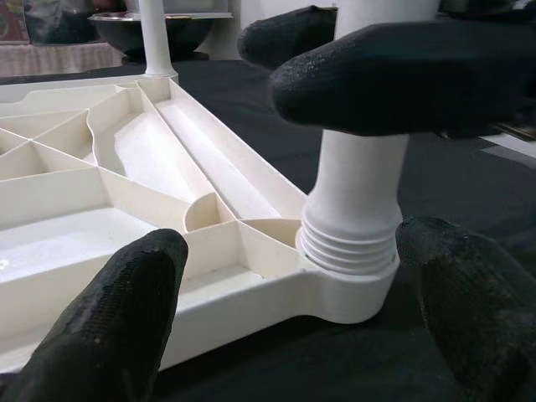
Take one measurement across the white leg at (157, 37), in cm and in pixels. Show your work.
Actual size: about 3.5 cm
Edges: (143, 39), (166, 37)
Size in the image = sqrt((166 - 143)^2 + (39 - 37)^2) = 23 px
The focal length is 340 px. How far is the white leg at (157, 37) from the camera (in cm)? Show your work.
Distance = focal length * actual size / size in the image = 340 * 3.5 / 23 = 51.7 cm
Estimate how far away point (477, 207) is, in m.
0.320
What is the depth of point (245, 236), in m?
0.208
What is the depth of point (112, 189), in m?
0.264
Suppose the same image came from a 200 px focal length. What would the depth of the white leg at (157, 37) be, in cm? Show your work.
Distance = focal length * actual size / size in the image = 200 * 3.5 / 23 = 30.4 cm
